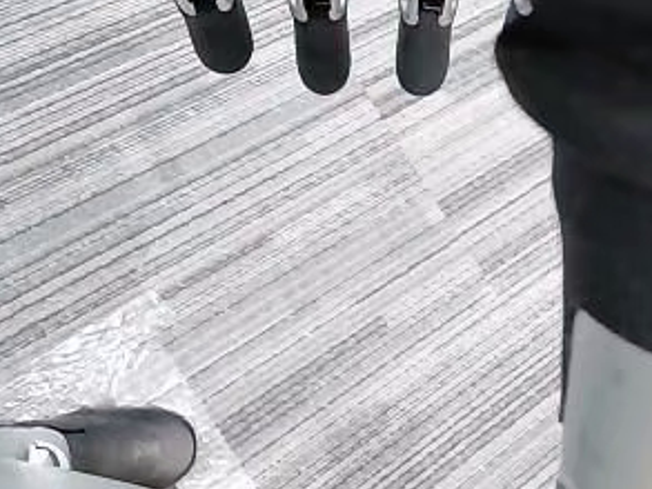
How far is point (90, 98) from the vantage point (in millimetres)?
618

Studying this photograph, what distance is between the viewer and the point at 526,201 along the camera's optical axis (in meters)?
0.686

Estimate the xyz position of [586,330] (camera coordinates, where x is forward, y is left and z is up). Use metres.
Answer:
(0.071, -0.029, -0.009)

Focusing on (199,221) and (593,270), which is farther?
(199,221)

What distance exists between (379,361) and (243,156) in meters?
0.229

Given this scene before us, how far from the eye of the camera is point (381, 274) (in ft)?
2.093

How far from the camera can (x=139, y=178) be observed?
2.007 feet

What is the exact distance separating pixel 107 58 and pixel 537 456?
1.805ft

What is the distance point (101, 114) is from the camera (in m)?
0.618

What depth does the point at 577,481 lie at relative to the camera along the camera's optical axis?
8.0 cm

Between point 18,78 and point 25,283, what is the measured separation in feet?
0.592

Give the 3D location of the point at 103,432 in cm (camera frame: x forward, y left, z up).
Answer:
(51.6, 16.4, -14.0)

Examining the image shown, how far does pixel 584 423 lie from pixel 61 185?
23.13 inches

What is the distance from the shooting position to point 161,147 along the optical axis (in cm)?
62.0

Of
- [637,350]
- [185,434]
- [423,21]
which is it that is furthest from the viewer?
[185,434]

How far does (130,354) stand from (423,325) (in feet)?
0.868

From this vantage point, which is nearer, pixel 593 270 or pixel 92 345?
pixel 593 270

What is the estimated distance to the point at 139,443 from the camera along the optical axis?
525 mm

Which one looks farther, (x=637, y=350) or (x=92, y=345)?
(x=92, y=345)

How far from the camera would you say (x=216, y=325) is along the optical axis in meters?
0.600

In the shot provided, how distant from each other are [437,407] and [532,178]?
0.854 ft

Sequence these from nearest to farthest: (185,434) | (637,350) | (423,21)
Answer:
(637,350) → (423,21) → (185,434)

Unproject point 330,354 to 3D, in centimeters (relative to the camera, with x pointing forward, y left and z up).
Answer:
(61.5, -0.5, -10.1)
